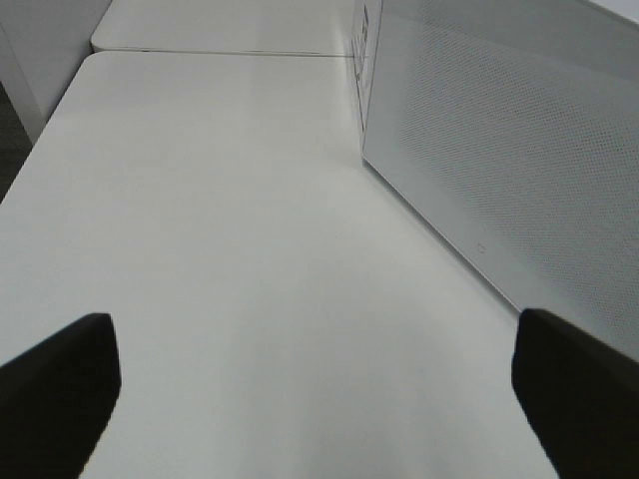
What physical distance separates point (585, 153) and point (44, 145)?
1.524 ft

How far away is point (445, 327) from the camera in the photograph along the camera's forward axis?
0.35m

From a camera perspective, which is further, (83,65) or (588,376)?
(83,65)

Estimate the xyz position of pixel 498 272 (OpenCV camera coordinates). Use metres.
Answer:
(0.138, 0.042, 0.377)

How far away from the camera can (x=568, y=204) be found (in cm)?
29.3

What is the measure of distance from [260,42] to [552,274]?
45.6cm

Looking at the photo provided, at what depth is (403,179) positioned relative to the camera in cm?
44.0

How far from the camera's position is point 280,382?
32.3cm

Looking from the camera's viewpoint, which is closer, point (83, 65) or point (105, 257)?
point (105, 257)

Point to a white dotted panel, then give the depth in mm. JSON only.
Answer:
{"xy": [498, 150], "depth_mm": 327}

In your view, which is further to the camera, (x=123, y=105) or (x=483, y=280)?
(x=123, y=105)

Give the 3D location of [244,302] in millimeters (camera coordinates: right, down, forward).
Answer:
(-54, 63, 364)

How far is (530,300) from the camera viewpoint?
35.4cm

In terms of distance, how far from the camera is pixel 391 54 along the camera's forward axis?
38.6 cm

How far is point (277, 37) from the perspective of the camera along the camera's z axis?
633mm

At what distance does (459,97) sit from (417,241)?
0.407 ft

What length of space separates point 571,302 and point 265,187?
26.3cm

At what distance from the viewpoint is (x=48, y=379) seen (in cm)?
9.1
